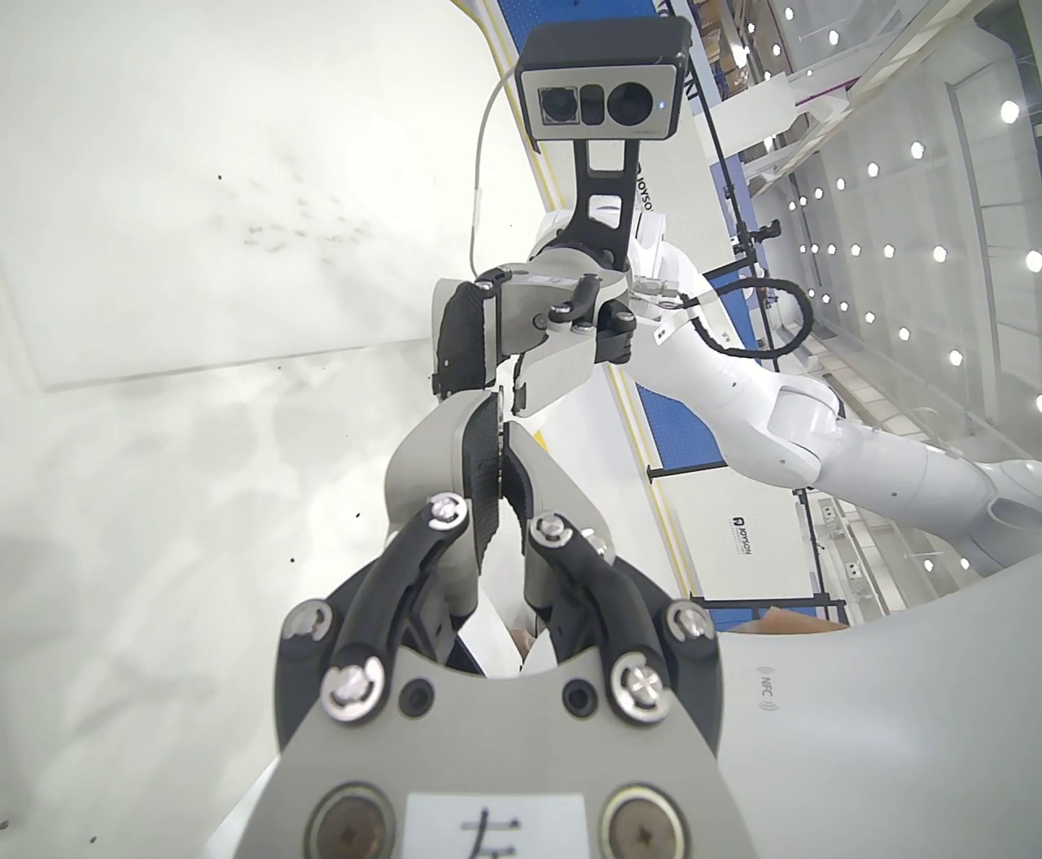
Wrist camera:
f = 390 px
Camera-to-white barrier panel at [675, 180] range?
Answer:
approx. 255.7 centimetres
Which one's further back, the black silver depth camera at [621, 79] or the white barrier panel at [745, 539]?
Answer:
the white barrier panel
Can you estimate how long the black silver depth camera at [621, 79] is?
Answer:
approx. 6.4 centimetres
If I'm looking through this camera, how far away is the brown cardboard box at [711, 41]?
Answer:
approx. 443.5 centimetres
